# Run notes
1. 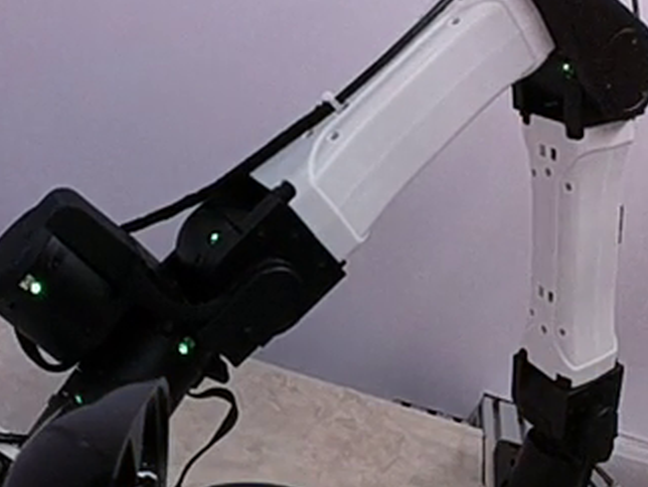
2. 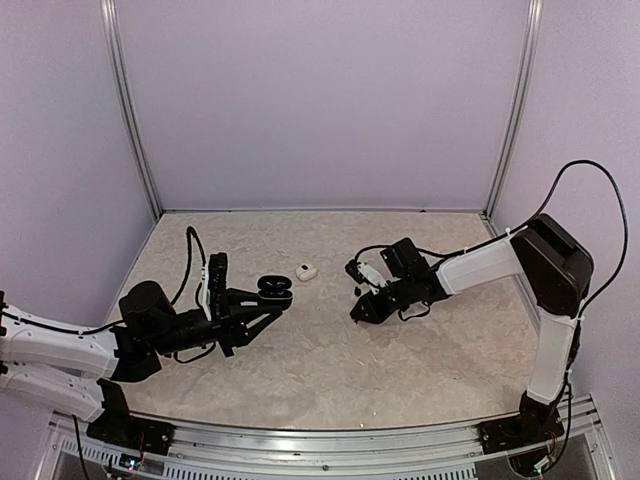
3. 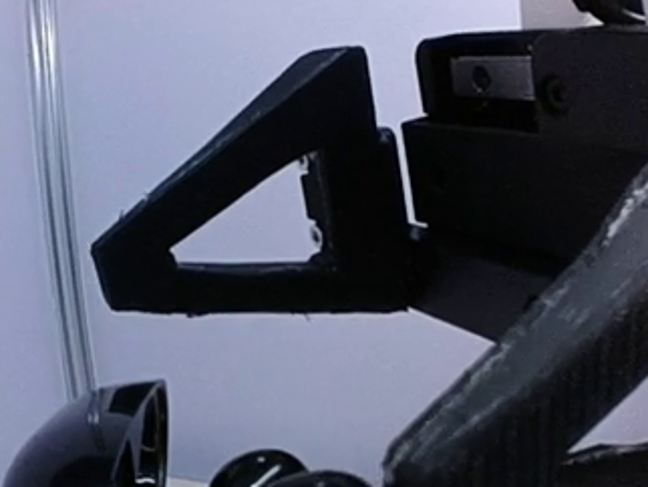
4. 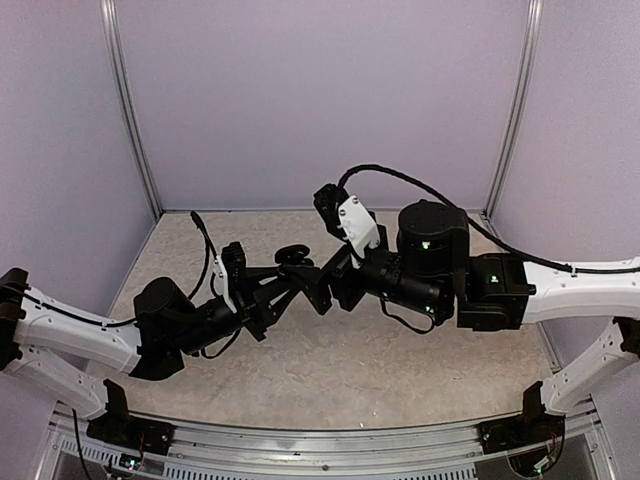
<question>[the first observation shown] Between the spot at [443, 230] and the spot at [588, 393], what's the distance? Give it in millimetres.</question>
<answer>approx. 296 mm</answer>
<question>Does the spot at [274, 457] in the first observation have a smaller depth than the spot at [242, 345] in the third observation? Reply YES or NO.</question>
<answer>YES</answer>
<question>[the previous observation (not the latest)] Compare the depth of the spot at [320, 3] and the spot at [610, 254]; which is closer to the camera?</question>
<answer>the spot at [610, 254]</answer>
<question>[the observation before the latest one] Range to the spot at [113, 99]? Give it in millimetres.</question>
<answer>approx. 848 mm</answer>
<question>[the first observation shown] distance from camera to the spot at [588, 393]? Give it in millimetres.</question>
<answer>approx. 497 mm</answer>
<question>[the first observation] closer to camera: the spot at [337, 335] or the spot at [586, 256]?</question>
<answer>the spot at [586, 256]</answer>
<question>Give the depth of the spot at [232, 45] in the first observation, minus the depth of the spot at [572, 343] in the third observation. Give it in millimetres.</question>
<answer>696 mm</answer>
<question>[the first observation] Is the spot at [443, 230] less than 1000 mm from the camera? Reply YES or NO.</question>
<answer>YES</answer>
